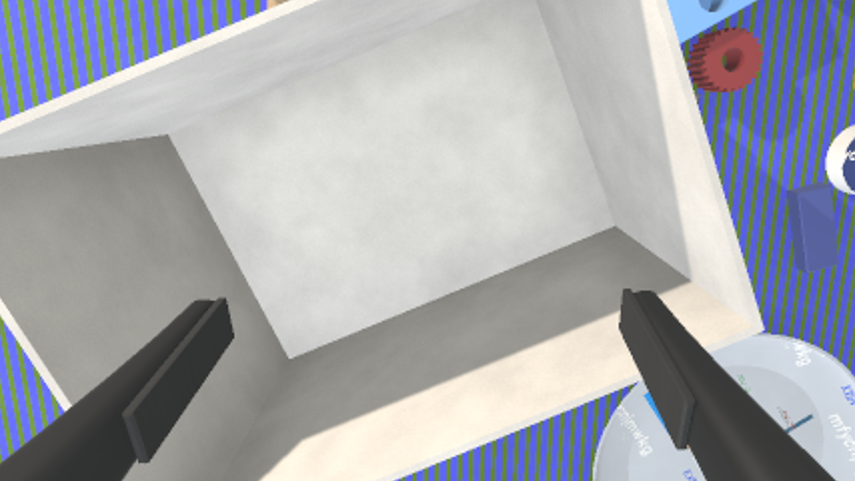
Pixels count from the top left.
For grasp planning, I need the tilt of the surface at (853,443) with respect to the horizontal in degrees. 23
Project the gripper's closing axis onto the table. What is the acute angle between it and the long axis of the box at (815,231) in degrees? 77
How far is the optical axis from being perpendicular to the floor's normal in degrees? 74
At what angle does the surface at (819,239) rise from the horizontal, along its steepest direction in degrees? 0
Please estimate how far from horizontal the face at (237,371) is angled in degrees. 90
